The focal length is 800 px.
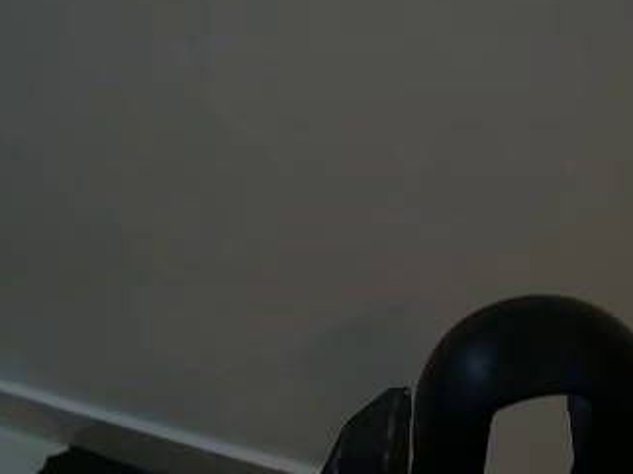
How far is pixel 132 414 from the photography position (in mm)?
1116

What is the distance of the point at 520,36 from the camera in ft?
1.829

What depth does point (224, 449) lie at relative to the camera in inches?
40.80

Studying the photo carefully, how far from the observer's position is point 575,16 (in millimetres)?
530

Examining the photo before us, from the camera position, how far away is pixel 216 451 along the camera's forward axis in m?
1.041

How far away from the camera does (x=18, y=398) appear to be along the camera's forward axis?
123.4 cm
